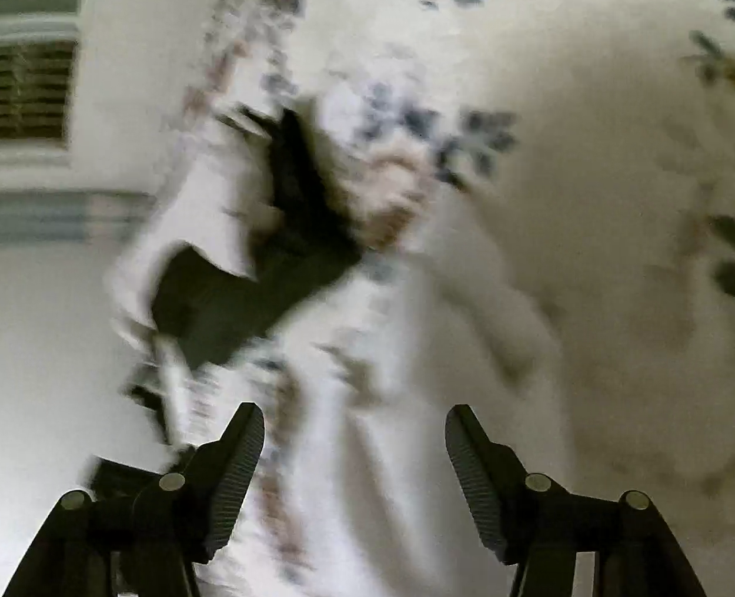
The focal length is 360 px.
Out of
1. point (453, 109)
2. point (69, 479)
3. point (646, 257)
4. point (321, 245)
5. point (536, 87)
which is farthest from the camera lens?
point (69, 479)

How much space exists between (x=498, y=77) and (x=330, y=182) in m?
0.194

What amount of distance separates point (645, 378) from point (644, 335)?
0.024 metres

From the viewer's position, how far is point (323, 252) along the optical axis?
31.4 centimetres

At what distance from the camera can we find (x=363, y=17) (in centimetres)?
32.5

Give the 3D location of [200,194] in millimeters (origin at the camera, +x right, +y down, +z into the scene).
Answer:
(-169, -109, 329)

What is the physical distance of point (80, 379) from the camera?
153.1 centimetres

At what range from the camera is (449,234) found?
0.259m

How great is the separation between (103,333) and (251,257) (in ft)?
6.776

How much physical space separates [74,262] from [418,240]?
245.1cm

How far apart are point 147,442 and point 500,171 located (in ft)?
6.925

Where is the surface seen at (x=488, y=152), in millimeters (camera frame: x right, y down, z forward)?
(87, -106, 234)

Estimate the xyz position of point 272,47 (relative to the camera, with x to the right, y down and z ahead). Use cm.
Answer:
(-15.4, -42.7, 48.6)

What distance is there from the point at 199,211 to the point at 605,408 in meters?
0.383

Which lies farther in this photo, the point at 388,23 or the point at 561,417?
the point at 388,23

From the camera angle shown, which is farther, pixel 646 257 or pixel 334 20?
pixel 334 20

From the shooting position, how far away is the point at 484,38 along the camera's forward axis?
22.1 centimetres

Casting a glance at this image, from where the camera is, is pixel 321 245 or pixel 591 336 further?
pixel 321 245

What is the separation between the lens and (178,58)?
42.81 inches

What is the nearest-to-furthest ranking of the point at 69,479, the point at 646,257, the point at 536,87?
the point at 646,257, the point at 536,87, the point at 69,479

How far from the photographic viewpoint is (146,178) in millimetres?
1677

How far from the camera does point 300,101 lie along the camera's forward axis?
1.354 feet

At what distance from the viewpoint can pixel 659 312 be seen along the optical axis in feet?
0.494
